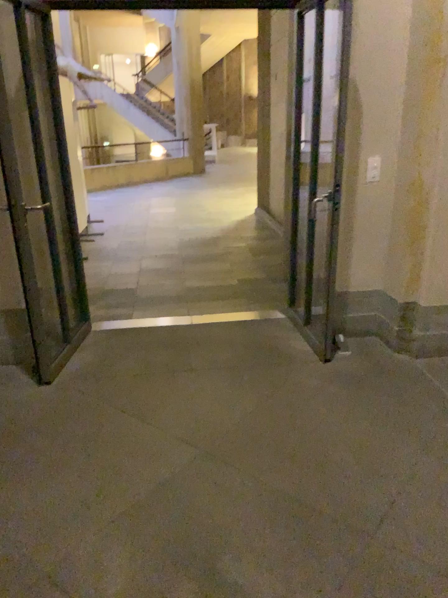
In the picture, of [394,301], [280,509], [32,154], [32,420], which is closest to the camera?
[280,509]

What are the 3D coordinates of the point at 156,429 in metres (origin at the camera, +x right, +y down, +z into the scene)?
(-0.34, 0.69, 2.51)

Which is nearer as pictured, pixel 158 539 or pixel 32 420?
pixel 158 539

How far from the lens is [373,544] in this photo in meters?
1.81

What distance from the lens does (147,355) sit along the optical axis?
10.8 ft

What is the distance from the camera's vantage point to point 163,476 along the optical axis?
2180mm

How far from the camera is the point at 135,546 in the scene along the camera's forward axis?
1825 mm

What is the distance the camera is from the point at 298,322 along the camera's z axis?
354cm

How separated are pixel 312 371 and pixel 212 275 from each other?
2.01 meters

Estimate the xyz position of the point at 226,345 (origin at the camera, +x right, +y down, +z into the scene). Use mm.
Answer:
(23, 365, 3404)

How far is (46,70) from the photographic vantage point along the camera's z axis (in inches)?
126

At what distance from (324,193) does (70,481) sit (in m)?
2.21

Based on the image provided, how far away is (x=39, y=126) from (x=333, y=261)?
2.04 m

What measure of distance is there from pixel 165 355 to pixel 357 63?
2.15 metres

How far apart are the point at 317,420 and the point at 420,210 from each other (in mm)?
1416

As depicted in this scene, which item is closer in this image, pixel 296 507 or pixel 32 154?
pixel 296 507

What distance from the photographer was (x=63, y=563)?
69.4 inches

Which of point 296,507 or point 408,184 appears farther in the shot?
point 408,184

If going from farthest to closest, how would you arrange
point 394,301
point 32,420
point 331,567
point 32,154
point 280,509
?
point 394,301 > point 32,154 > point 32,420 > point 280,509 > point 331,567

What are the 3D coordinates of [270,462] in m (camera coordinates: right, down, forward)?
(0.22, 0.77, 2.25)

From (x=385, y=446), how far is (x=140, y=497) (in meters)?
1.14

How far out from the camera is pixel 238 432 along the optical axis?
2.47 meters

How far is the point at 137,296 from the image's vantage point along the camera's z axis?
4.34m
